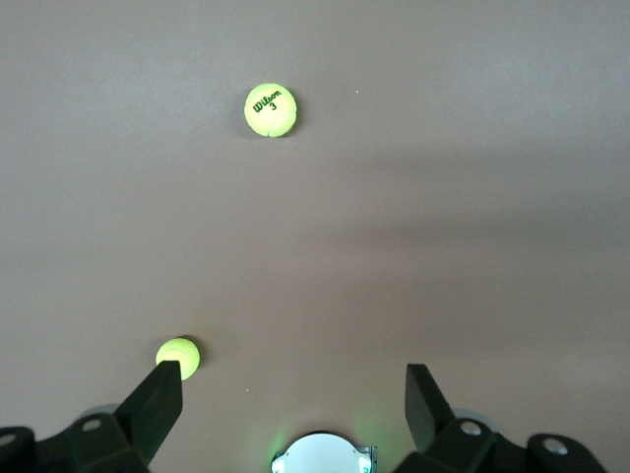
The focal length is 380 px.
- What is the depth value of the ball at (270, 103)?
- ~0.480 metres
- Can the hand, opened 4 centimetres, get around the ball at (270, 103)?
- no
